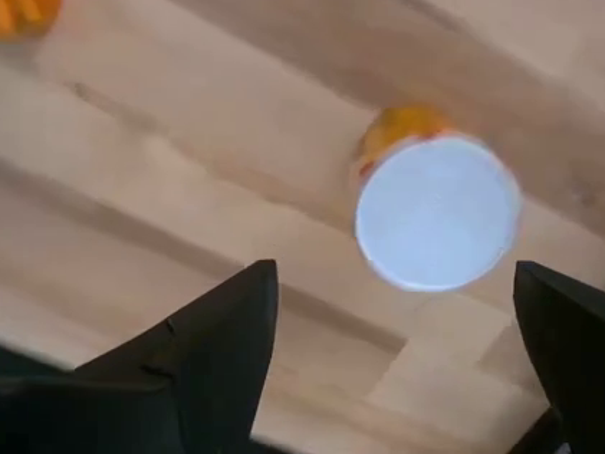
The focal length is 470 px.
In a horizontally flipped print of this photo, which half, right or left, should you tell a friend to check for the white cap at (439,204)?
A. right
B. left
B
If the white cap at (439,204) is the target, which direction of camera turn would correct the aim, right or left?
A. left
B. right
B
